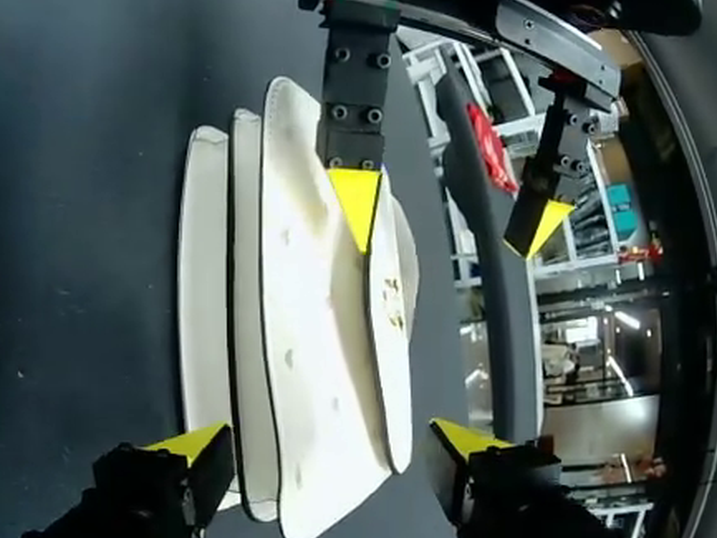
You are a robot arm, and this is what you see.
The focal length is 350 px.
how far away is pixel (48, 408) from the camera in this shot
Approximately 0.083 meters.

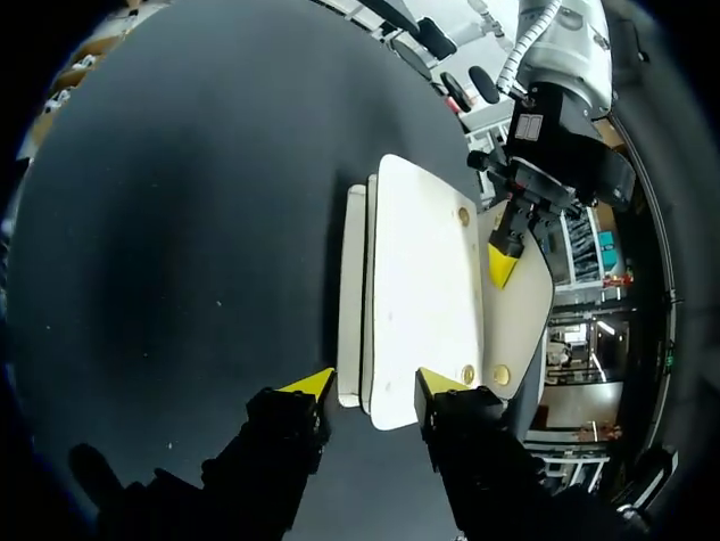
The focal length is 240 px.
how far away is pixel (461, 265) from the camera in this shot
Approximately 0.197 meters.

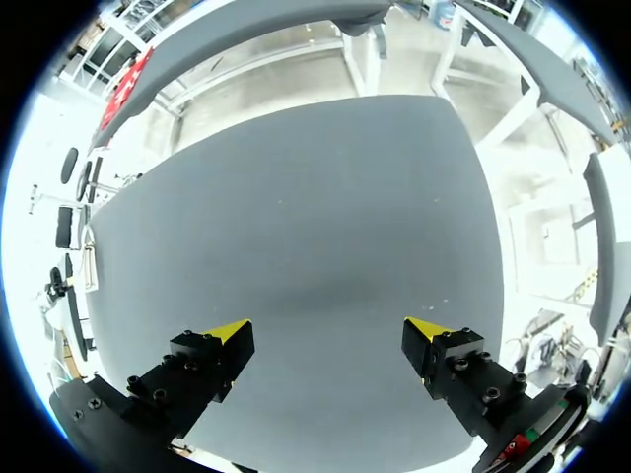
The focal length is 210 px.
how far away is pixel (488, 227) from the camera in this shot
Approximately 0.218 meters.

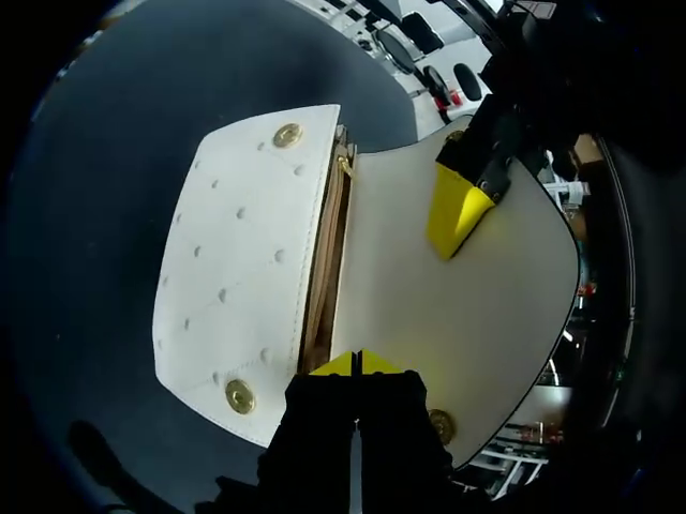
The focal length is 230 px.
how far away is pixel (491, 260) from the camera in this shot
Approximately 0.085 meters.

